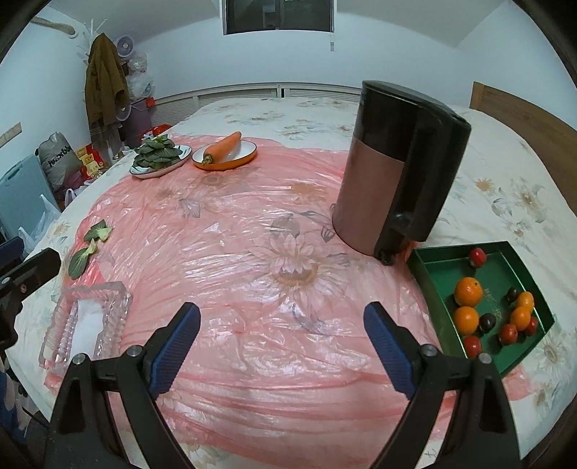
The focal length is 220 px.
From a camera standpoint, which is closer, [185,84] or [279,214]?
[279,214]

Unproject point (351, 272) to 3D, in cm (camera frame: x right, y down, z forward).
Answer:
(8.3, 4.9, 28.2)

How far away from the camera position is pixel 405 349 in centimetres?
6.8

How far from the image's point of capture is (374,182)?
10.27 inches

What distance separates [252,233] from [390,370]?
0.908ft

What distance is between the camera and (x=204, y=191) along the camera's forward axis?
42.1 centimetres

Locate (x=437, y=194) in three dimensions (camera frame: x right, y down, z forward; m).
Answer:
(0.145, -0.039, 0.179)

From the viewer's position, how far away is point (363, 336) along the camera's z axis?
0.20 meters

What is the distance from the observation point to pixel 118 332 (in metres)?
0.19

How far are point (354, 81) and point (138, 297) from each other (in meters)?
2.07

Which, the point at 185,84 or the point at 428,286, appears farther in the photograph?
the point at 185,84

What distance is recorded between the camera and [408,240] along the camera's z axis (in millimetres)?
313

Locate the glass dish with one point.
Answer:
(86, 317)

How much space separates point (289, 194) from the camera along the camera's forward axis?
1.337 feet

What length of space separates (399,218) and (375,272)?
8.1 centimetres

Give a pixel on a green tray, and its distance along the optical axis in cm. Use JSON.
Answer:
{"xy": [444, 267], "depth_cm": 29.0}

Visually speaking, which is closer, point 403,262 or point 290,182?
point 403,262

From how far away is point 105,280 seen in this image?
252mm

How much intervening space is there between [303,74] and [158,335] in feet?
6.76
